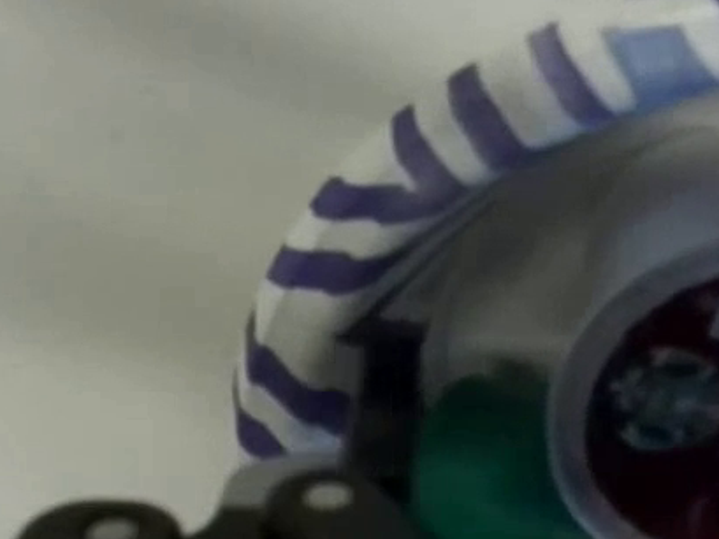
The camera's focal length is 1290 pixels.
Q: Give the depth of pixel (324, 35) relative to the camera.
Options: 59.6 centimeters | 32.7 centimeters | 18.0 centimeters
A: 18.0 centimeters
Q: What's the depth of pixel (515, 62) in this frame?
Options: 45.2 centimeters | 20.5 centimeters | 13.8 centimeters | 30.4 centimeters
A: 13.8 centimeters
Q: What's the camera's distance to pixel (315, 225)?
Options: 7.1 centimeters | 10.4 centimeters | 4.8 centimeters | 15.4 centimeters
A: 15.4 centimeters
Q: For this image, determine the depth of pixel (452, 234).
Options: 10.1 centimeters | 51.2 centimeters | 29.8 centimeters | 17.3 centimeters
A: 17.3 centimeters
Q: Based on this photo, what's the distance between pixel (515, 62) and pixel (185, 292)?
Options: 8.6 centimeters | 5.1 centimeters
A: 8.6 centimeters
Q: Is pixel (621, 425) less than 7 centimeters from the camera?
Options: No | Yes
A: No
